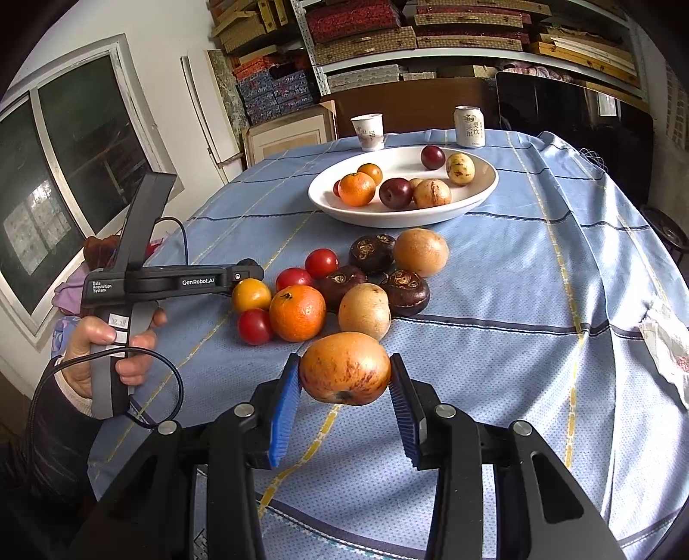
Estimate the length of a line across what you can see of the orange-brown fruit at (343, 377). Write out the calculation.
Real size ~ 3.2 cm
Endpoints: (341, 403), (349, 331)
Apparent size = sqrt((349 - 341)**2 + (403 - 331)**2) = 72 px
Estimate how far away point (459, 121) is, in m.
0.43
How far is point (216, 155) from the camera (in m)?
1.35
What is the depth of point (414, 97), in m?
1.02
